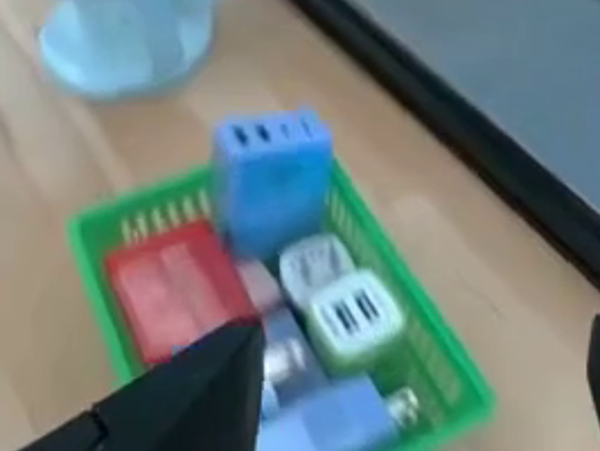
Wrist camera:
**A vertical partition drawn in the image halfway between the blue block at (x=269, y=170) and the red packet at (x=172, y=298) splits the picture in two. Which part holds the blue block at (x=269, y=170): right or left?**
right

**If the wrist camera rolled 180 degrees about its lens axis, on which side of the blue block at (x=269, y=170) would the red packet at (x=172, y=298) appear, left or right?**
right

